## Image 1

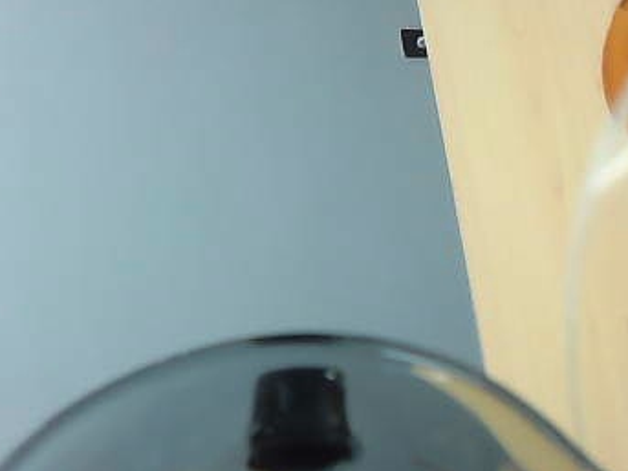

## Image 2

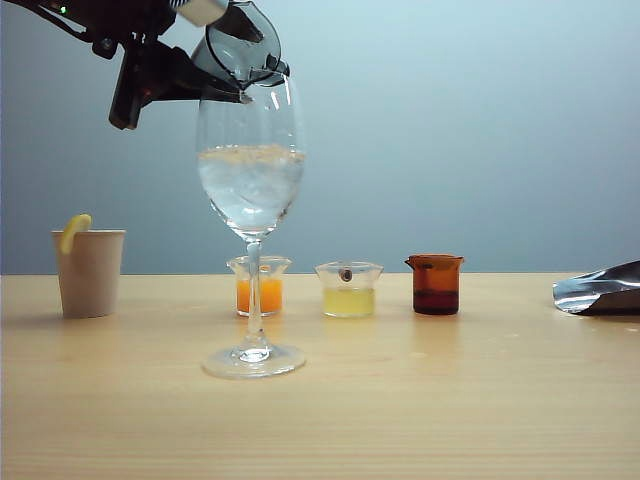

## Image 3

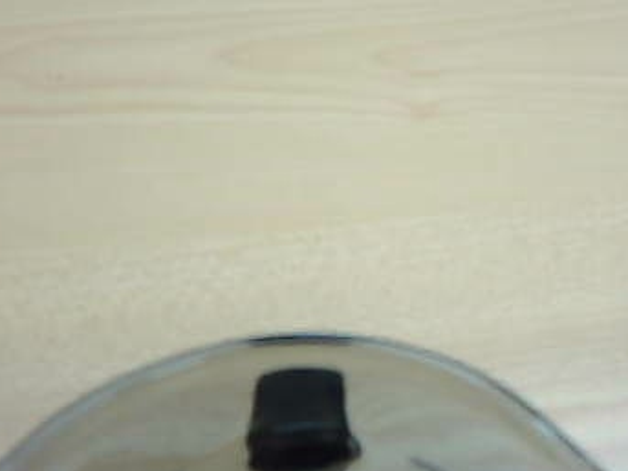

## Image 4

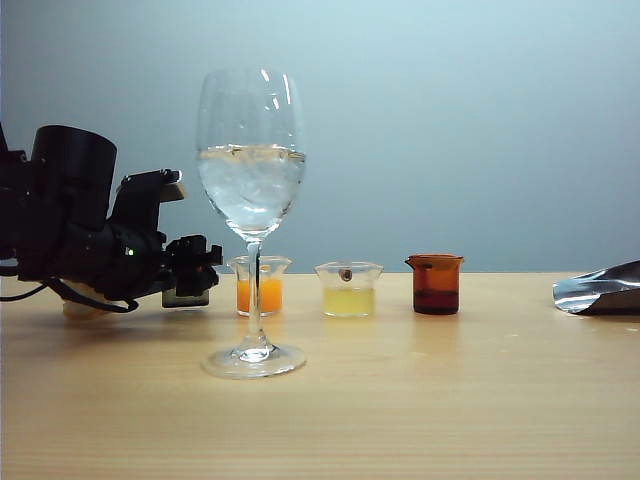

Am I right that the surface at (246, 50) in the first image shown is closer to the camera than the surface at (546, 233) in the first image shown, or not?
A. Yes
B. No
B. No
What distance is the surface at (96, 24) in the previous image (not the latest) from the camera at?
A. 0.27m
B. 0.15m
A. 0.27m
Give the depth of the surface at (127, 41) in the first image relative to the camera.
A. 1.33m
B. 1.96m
B. 1.96m
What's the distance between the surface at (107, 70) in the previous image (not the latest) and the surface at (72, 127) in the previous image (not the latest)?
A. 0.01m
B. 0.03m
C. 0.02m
B. 0.03m
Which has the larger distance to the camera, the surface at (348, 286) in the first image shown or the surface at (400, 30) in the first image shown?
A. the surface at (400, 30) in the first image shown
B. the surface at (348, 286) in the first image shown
A. the surface at (400, 30) in the first image shown
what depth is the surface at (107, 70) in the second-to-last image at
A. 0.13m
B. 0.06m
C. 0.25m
C. 0.25m
